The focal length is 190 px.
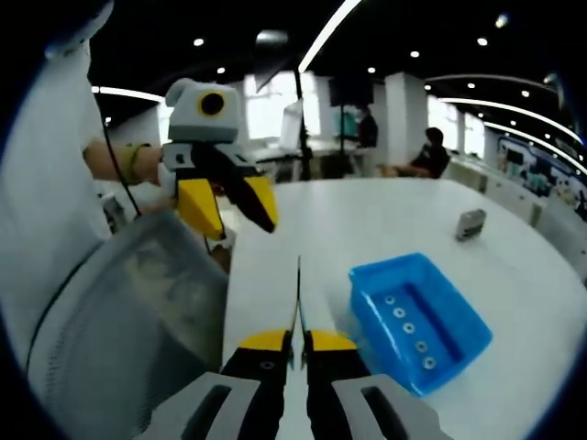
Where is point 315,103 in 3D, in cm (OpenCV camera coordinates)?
(39.4, -277.8, 341.4)

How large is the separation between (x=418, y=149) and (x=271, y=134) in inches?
119.50

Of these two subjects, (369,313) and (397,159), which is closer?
(369,313)

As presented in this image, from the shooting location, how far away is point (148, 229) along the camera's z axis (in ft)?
0.650

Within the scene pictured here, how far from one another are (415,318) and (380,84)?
495.5 centimetres

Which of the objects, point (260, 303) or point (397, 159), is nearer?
point (260, 303)

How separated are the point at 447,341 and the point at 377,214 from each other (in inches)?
14.46

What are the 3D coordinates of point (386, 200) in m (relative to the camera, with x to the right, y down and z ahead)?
(0.287, -0.109, 0.565)

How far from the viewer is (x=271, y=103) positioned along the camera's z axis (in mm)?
3312

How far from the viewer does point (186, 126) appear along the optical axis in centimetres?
14.0

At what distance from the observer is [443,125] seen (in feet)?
11.046

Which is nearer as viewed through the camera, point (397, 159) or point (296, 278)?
point (296, 278)

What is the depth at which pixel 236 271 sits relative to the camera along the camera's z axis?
31.3 cm

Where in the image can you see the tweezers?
(298,291)

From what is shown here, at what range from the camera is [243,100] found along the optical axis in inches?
126.17

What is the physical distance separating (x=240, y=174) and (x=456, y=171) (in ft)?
11.768

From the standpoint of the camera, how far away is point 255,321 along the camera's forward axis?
0.745 feet

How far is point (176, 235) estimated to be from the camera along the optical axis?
23.9 cm
